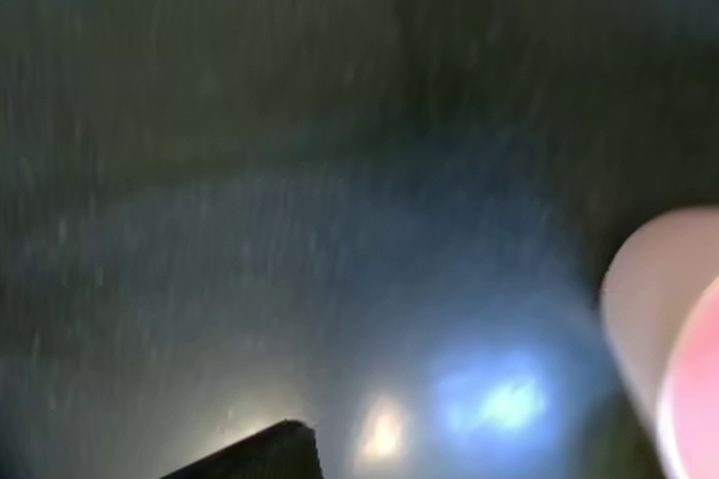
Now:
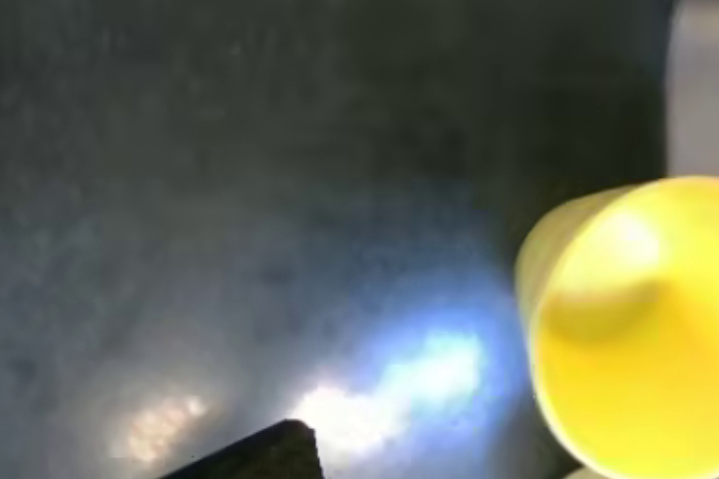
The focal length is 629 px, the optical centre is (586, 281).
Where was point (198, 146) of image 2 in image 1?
hidden
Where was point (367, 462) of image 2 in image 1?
out of view
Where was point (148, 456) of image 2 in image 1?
out of view
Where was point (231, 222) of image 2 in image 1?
out of view
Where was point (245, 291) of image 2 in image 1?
out of view
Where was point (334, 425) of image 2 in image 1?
out of view
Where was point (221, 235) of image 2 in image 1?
out of view
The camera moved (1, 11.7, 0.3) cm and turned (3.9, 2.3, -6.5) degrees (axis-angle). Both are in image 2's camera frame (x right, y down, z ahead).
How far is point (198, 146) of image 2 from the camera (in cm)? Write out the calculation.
In image 1: hidden, so can't triangulate
Depth ≈ 20.9 cm
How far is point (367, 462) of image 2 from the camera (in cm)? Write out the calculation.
In image 1: out of view, so can't triangulate
Depth ≈ 23.6 cm
